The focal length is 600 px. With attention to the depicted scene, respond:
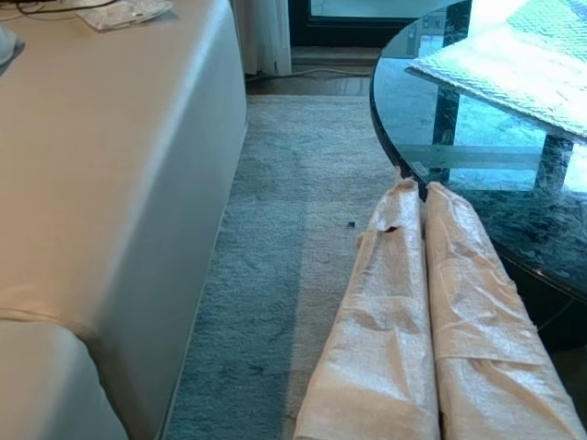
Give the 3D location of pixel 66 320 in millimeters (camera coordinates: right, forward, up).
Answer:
(-187, 519, -85)

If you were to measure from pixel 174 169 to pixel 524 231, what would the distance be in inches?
16.45

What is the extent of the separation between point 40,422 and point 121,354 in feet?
0.396

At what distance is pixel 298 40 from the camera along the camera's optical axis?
6.615 feet

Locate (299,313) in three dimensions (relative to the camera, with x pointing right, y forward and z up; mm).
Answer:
(13, 1062, -167)

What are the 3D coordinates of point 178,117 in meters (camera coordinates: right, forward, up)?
(-0.143, 0.781, 0.129)

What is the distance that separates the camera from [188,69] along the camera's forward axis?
0.867 m

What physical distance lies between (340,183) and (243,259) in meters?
0.323

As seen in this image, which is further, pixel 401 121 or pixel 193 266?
pixel 193 266

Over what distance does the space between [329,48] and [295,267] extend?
3.543 ft

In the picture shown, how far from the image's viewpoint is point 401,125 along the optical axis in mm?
704

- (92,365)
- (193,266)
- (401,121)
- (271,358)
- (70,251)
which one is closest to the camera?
(92,365)

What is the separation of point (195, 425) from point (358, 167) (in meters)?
0.740

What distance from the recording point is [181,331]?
747 millimetres

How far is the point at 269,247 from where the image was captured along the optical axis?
120.8 centimetres

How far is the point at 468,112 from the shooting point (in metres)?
0.722

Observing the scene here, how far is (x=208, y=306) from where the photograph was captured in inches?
42.91

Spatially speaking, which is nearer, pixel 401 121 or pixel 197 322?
pixel 401 121

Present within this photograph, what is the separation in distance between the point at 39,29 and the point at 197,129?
30.4cm

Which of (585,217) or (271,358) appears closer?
(585,217)

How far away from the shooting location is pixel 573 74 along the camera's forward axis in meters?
0.786

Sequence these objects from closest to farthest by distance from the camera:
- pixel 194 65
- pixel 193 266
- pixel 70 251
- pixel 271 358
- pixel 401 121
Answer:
pixel 70 251 → pixel 401 121 → pixel 193 266 → pixel 194 65 → pixel 271 358

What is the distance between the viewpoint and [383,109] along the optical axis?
0.736 meters
